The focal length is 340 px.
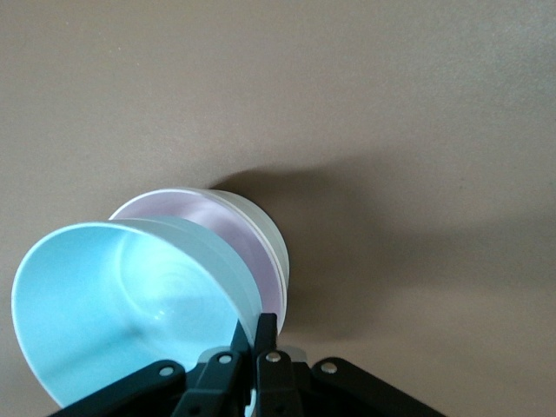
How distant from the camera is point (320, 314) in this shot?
228 millimetres

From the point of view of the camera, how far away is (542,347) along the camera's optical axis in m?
0.191

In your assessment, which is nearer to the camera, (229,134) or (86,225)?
(86,225)

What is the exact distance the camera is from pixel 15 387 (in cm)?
34.2

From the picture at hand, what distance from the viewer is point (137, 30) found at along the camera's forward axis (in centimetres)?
21.7

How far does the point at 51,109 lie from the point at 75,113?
0.072 ft

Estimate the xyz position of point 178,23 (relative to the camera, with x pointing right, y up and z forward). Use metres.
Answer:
(-0.063, 0.116, 0.207)

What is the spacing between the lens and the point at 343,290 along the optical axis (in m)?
0.220

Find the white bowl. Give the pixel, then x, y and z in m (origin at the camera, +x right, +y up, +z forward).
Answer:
(272, 236), at (-0.005, -0.016, 0.200)

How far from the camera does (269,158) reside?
211 millimetres

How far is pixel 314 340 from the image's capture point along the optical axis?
235mm

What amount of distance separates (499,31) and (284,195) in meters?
0.141

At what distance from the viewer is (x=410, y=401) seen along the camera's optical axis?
9.3 cm

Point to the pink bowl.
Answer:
[214,228]

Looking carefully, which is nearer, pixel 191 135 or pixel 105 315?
pixel 105 315

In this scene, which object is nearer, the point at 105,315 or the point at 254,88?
the point at 105,315

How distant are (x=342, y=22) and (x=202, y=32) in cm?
8.4

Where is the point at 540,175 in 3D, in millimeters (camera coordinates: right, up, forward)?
(135, 18, 173)

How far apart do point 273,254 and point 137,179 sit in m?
0.122

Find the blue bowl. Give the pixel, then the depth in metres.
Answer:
(112, 313), 0.182 metres
